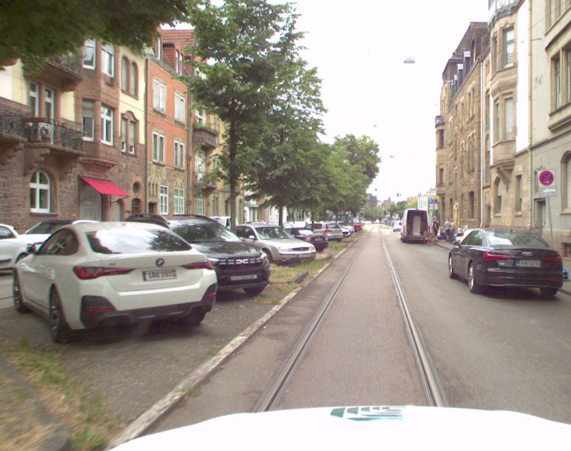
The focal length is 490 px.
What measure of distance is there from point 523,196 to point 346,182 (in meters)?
12.6

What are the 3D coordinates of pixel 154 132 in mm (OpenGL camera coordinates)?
(-8509, 6234, -35221)

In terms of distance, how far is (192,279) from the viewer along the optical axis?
6592 millimetres

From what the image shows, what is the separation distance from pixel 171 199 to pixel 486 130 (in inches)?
899

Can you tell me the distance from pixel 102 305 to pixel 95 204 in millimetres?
25582

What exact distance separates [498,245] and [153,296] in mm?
6927

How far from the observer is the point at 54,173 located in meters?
25.2

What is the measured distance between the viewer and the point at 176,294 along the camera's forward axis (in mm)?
6335

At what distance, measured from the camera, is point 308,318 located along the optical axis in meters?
7.90

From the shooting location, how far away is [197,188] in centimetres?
4185

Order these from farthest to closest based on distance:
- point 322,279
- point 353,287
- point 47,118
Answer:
point 47,118 > point 322,279 > point 353,287

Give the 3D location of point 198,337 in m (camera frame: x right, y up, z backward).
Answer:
(-1.04, -1.39, -6.50)

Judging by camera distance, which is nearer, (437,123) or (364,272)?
(364,272)

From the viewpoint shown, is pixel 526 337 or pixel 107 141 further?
pixel 107 141

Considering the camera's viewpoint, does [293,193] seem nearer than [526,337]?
No

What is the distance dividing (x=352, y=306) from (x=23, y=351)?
5064 millimetres

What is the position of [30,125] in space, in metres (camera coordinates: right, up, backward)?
(-10.89, 4.34, -23.75)

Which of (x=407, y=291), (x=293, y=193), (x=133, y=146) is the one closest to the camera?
(x=407, y=291)

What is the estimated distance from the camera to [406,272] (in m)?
14.6

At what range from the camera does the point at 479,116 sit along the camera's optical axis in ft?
101

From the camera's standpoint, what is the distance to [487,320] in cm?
729

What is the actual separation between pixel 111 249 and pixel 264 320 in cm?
241

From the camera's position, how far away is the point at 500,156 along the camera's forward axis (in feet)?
77.9
